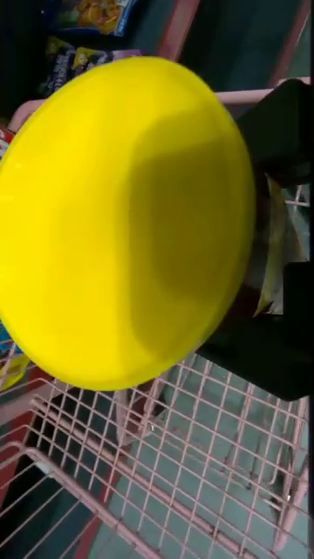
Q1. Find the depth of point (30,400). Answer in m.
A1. 0.415

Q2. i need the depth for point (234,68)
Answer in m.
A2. 0.862

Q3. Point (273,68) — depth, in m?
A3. 0.816

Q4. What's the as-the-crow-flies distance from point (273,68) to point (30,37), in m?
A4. 0.647

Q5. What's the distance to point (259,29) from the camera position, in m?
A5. 0.851

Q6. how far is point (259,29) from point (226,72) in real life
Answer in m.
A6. 0.149

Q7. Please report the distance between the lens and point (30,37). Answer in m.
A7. 0.581

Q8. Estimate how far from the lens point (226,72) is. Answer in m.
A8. 0.871

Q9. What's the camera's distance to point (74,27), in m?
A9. 0.524

